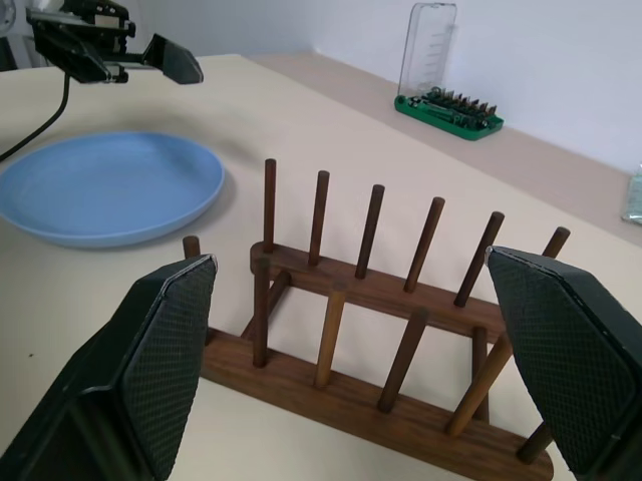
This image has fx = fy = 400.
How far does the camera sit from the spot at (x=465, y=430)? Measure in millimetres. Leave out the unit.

204

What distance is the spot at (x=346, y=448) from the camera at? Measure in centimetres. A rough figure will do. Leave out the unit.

21

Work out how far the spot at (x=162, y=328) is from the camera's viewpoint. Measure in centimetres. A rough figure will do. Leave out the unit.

7

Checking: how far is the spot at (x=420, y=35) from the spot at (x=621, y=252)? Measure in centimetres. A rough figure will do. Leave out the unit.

47

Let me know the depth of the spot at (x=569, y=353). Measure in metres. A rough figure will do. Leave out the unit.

0.07

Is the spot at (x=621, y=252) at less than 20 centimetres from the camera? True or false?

false

